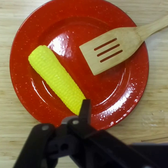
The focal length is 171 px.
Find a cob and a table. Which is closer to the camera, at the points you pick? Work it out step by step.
Cob: pixel (58, 79), depth ≈ 29.4 cm
Table: pixel (167, 93), depth ≈ 34.8 cm
Comparison: 29.4 < 34.8
Answer: cob
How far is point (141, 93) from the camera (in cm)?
32.3
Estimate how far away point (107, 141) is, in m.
0.089
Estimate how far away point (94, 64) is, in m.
0.300
